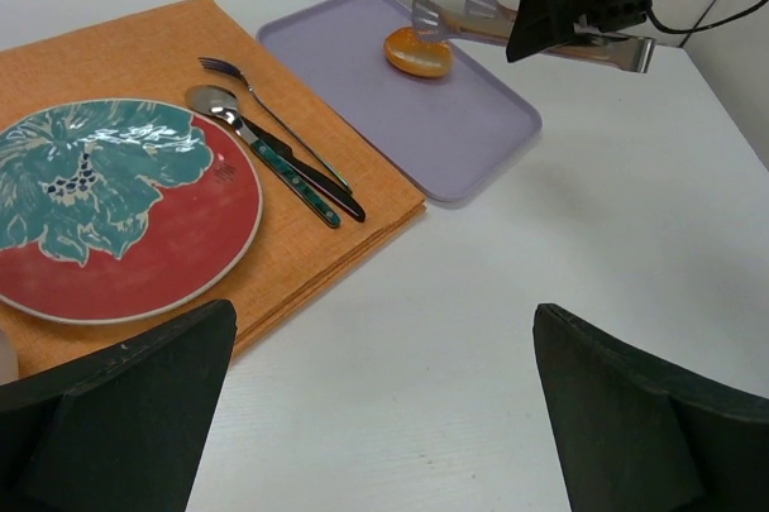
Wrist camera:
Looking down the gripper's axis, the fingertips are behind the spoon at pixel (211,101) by 33.4 centimetres.
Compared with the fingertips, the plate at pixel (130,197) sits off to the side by 21.1 centimetres to the left.
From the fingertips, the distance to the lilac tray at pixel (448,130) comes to 44.7 centimetres.
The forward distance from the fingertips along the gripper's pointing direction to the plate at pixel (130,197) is 20.4 centimetres.
